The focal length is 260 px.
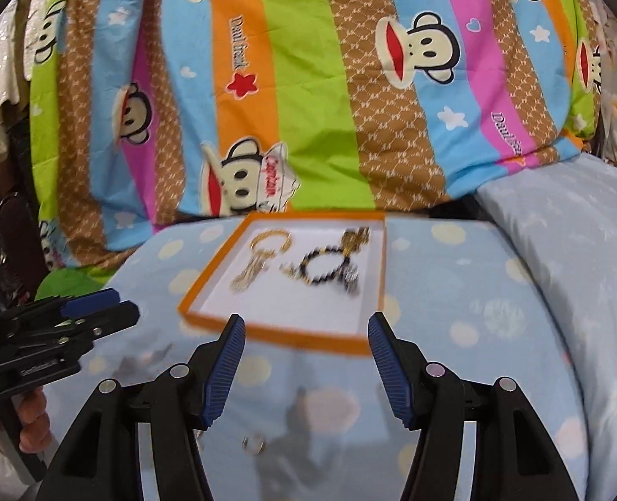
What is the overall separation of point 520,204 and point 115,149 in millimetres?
837

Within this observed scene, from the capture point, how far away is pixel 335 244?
1.157ft

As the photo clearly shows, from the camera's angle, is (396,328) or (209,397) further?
(396,328)

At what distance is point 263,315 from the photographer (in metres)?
0.272

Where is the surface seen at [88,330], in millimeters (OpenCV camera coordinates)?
(-137, 49, 114)

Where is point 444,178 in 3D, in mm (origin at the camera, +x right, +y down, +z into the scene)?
(220, -117, 373)

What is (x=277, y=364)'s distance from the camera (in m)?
0.220

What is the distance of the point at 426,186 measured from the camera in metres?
0.391

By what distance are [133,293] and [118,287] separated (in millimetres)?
59

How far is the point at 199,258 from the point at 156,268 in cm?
8.4

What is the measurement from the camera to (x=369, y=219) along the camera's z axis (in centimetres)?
35.6

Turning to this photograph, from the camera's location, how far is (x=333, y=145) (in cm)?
46.2

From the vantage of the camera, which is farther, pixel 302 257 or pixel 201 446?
pixel 302 257

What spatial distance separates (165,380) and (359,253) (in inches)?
11.28

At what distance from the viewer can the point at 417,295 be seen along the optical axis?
25.6 centimetres

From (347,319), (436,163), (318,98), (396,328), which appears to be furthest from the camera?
(318,98)

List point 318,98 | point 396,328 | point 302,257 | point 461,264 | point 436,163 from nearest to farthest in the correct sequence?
1. point 396,328
2. point 461,264
3. point 302,257
4. point 436,163
5. point 318,98

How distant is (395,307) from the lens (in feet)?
0.819

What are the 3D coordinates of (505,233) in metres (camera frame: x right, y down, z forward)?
(0.285, -0.027, 0.301)

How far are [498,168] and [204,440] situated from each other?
1.853 feet

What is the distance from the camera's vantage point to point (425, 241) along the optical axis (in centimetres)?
32.5

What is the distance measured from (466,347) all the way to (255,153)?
483 mm

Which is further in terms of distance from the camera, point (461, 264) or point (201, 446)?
point (461, 264)
